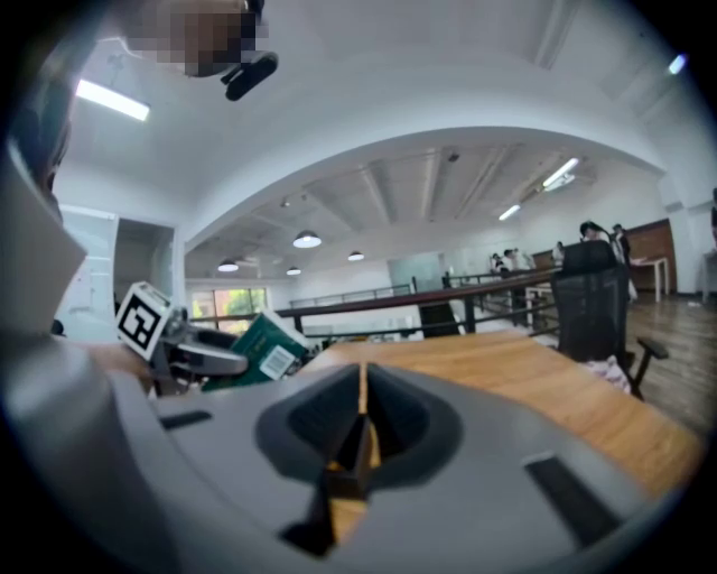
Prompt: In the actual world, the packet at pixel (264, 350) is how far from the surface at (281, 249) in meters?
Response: 7.65

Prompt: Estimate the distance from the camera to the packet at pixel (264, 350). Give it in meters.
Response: 0.20

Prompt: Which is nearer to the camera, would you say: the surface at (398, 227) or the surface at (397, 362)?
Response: surface at (397, 362)

